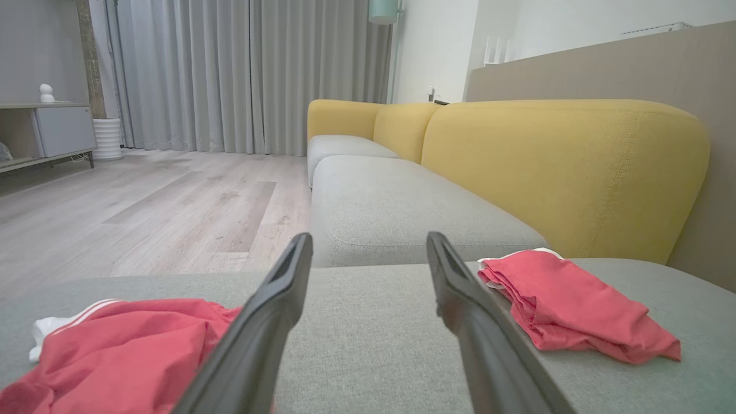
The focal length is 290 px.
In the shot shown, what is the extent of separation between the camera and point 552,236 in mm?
758

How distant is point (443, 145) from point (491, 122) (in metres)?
0.352

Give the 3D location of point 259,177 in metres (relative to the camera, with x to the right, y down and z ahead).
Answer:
(-0.884, -0.242, 2.378)

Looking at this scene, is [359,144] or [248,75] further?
[248,75]

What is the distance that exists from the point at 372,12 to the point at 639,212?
295.4cm

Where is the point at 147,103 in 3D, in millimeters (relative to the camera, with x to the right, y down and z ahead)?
(-2331, -1101, 3050)

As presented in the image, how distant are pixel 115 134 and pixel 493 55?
3044 mm

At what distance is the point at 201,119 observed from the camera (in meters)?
3.209

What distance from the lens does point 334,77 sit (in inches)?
133.07

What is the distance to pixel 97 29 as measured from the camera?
8.736 ft

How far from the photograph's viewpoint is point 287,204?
5.876 ft

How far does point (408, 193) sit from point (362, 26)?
10.271ft

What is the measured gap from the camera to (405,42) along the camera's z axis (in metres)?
2.894

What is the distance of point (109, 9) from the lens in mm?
2747

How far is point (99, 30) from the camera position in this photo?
2.691 meters

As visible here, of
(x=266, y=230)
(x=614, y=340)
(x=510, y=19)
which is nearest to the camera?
(x=614, y=340)

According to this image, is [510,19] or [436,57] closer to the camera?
[510,19]

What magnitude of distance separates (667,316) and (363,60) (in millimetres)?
3574

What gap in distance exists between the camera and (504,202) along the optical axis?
3.109ft

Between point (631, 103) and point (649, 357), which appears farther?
point (631, 103)

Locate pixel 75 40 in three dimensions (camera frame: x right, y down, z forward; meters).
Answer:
(-2.511, -1.432, 2.390)

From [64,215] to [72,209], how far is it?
89 millimetres

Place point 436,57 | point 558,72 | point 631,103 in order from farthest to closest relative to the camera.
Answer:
point 436,57 > point 558,72 > point 631,103
